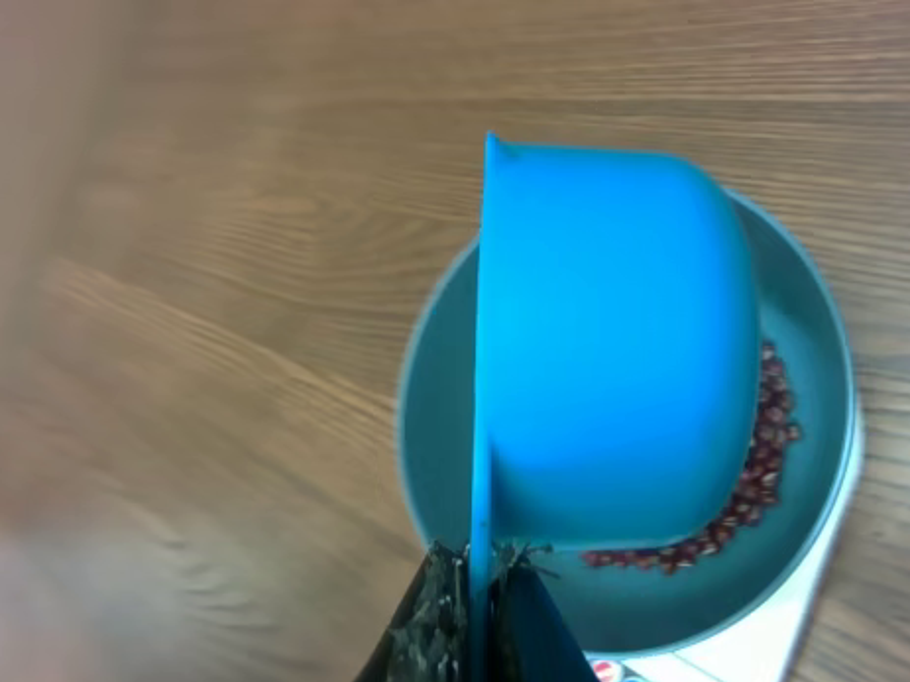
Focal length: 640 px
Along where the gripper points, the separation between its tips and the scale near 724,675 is 101 mm.
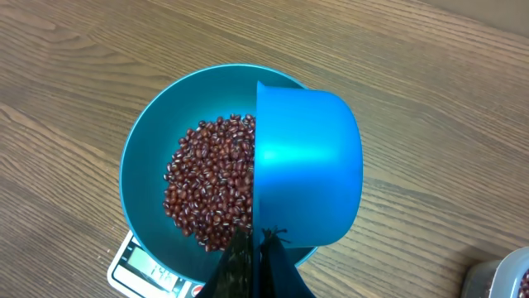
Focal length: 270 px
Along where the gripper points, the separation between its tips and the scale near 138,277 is 107 mm.
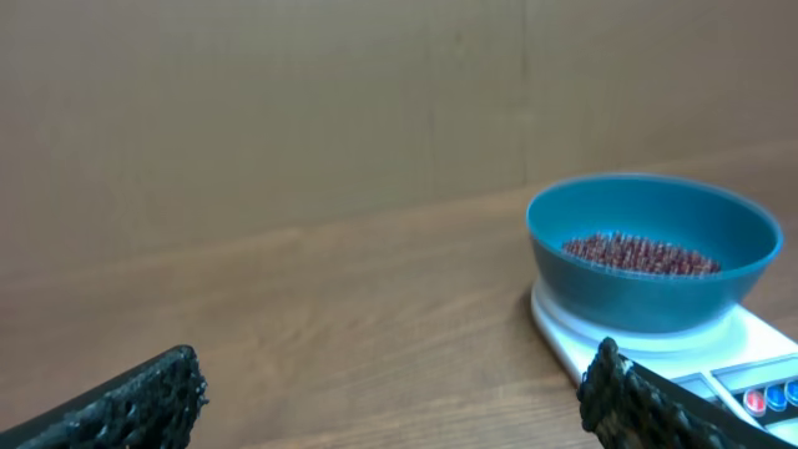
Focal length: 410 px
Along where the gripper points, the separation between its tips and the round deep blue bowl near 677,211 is 257 mm.
